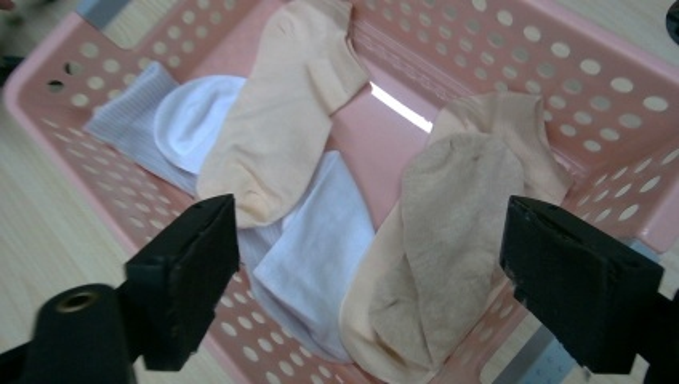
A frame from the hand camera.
Is distance camera to the basket wall at (x=561, y=48) smaller than 100mm? Answer yes or no.
No

Is distance camera to the tan sock at (x=449, y=232) smaller than 300mm? Answer yes or no.
Yes

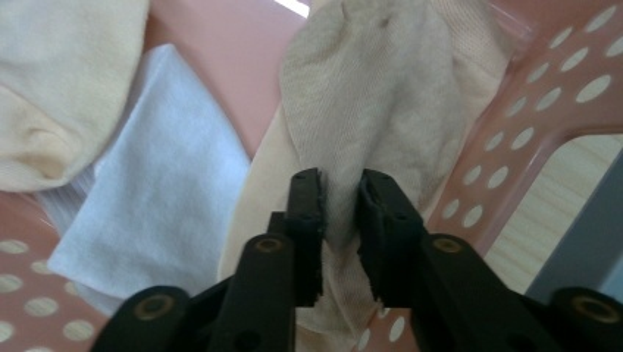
Is distance camera to pixel (x=22, y=301) smaller than 200mm? Answer yes or no.
Yes

Is distance camera to the basket wall at (x=542, y=81) smaller than 70mm? Answer yes or no.
No

